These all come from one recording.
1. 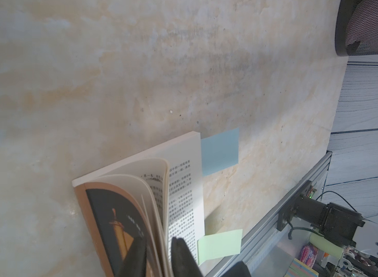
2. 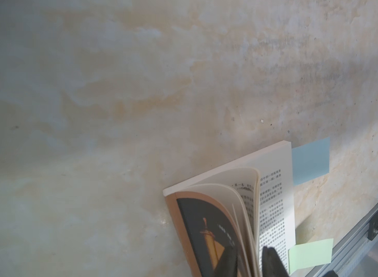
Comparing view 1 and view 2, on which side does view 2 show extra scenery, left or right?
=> Left
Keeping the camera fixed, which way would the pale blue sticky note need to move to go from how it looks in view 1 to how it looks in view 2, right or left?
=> Right
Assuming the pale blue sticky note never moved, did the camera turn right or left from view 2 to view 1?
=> Right
